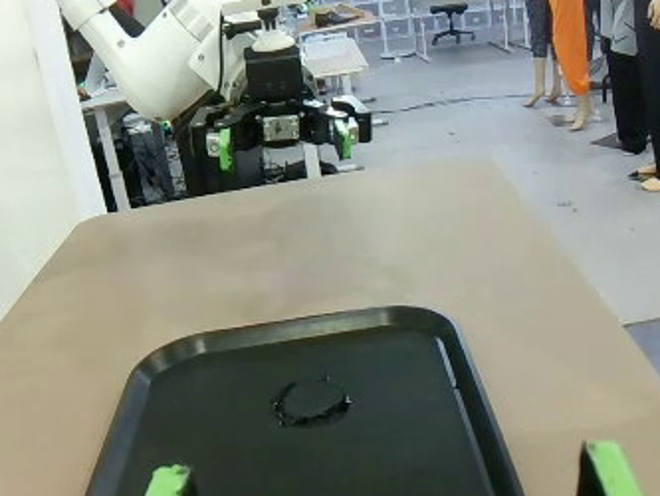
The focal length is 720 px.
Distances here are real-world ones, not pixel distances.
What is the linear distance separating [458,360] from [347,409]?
0.085 m

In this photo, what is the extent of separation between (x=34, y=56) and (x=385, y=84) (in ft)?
13.620

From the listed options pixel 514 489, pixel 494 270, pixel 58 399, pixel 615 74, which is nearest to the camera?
pixel 514 489

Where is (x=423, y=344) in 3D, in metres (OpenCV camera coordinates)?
(0.069, 0.071, 0.530)

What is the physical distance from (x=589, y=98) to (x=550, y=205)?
1596 millimetres

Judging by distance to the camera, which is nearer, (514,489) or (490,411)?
(514,489)

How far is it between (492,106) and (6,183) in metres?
3.979

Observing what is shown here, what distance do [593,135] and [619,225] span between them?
1353 mm

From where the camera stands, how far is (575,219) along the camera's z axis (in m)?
3.115

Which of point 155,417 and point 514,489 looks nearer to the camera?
point 514,489

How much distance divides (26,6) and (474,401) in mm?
1725

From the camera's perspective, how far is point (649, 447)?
1.241 ft

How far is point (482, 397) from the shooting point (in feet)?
1.440

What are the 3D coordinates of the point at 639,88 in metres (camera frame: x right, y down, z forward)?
(1.733, -0.890, 3.734)

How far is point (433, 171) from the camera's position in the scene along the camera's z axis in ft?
2.999

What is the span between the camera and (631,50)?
3.629 meters

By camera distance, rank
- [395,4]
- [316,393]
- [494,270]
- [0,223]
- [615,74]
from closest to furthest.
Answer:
[316,393] → [494,270] → [0,223] → [615,74] → [395,4]

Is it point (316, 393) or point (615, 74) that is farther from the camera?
point (615, 74)

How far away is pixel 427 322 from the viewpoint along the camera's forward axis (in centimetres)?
54.6

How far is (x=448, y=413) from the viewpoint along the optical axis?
1.466 ft

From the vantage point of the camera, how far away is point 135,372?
547 mm

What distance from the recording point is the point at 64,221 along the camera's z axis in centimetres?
196.9

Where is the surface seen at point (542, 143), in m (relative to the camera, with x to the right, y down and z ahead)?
(1.279, -0.625, 4.201)
